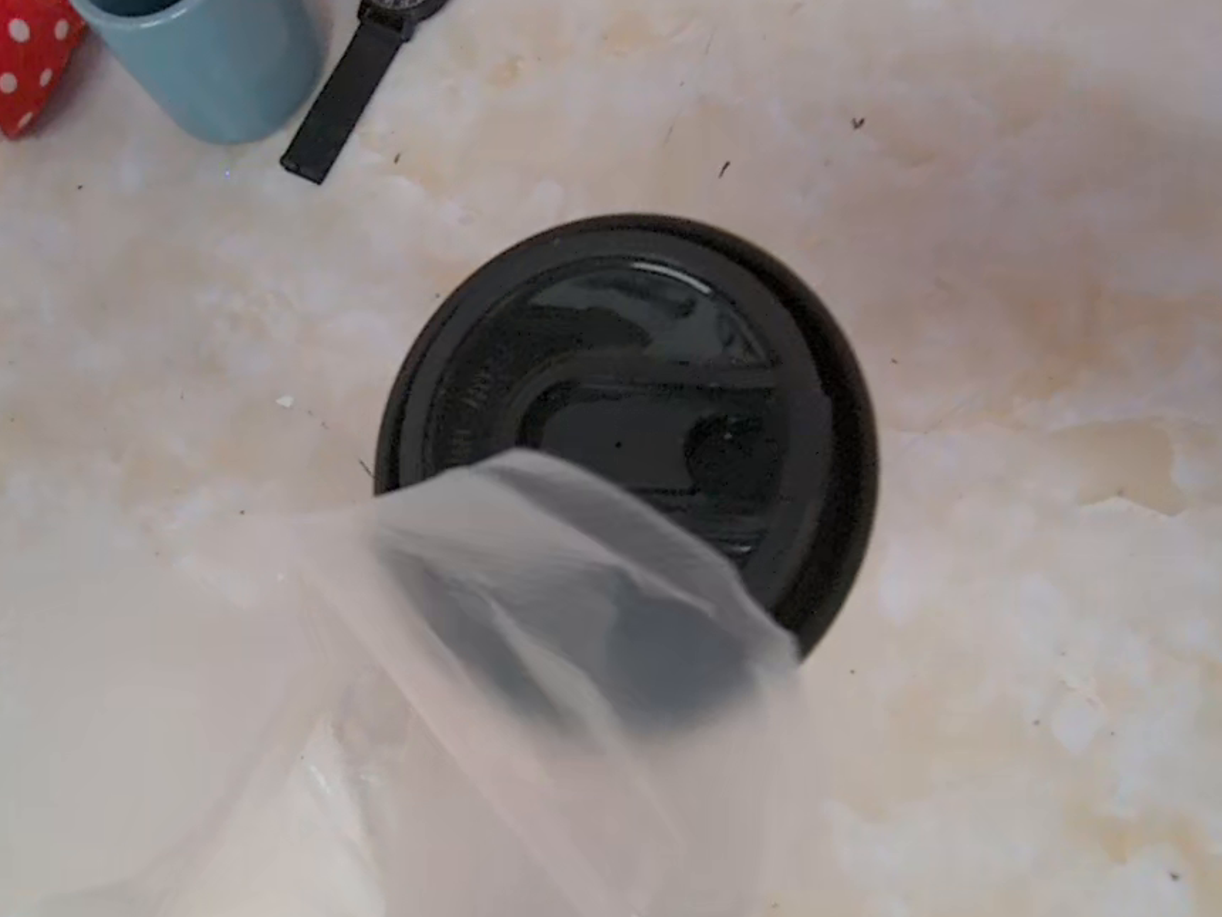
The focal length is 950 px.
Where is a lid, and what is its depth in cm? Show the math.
Position in the image: (634, 347)
Opposite edges: (434, 316), (876, 485)
Size in the image = sqrt((876 - 434)**2 + (485 - 316)**2) = 473 px
Physical size ~ 8.1 cm
Distance = focal length * physical size / size in the image = 950 * 8.1 / 473 = 16.3 cm
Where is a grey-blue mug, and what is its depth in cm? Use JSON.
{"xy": [208, 57], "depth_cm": 35.5}
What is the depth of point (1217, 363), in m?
0.305
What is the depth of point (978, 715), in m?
0.306
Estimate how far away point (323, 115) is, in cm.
39.5
